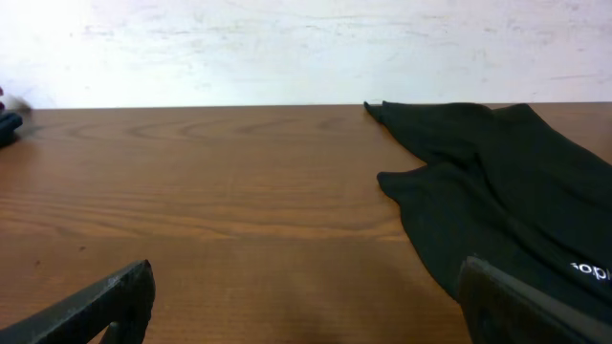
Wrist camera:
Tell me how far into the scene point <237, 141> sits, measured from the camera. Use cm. 48.8 centimetres
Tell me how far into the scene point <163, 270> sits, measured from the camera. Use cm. 28.8 centimetres
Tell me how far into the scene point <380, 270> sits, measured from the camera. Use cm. 28.0 centimetres
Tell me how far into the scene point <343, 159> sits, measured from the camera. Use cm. 43.8 centimetres
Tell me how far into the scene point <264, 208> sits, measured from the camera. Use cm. 35.5 centimetres
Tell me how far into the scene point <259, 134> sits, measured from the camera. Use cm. 50.8 centimetres
